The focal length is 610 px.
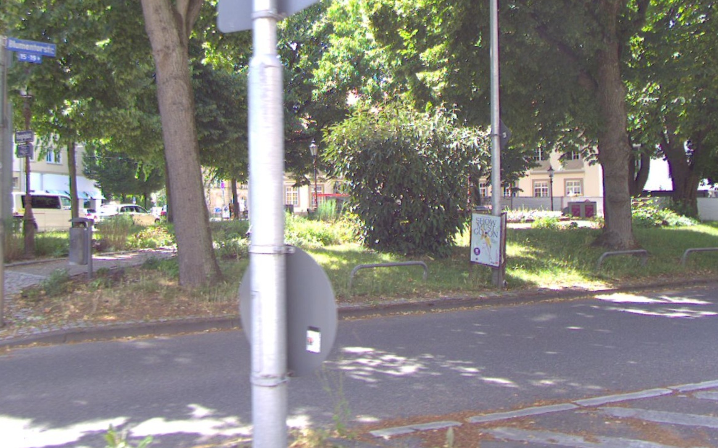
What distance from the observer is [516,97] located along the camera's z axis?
671 inches

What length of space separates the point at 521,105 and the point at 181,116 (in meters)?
12.8

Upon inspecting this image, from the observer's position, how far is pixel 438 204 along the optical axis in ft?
43.4

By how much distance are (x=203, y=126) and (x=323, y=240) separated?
13.4 m

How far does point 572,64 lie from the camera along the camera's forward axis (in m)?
15.7

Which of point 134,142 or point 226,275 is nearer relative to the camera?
point 226,275

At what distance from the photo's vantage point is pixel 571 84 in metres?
15.9

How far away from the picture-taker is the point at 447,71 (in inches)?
590

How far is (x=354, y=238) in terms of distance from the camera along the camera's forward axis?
1406 cm

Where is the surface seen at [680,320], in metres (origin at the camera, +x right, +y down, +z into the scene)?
(4.17, 1.19, 8.64)

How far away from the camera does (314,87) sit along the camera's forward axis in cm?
3420

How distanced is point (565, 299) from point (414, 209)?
4229 mm

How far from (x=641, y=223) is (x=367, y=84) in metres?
15.6

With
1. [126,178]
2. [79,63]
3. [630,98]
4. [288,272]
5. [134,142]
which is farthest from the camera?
[126,178]

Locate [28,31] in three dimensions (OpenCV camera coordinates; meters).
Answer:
(-4.71, -2.63, 8.03)

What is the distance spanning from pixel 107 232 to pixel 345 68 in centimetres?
2129

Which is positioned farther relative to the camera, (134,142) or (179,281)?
(134,142)

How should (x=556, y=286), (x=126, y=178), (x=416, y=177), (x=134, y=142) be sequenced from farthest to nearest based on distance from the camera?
(x=126, y=178) → (x=134, y=142) → (x=416, y=177) → (x=556, y=286)

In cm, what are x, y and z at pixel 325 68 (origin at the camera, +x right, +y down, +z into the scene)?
(-179, -808, 3234)

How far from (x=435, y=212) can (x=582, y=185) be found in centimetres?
4449

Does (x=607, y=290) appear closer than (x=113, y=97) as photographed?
Yes

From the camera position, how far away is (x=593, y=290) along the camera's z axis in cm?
1147

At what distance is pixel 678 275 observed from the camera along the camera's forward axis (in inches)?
522
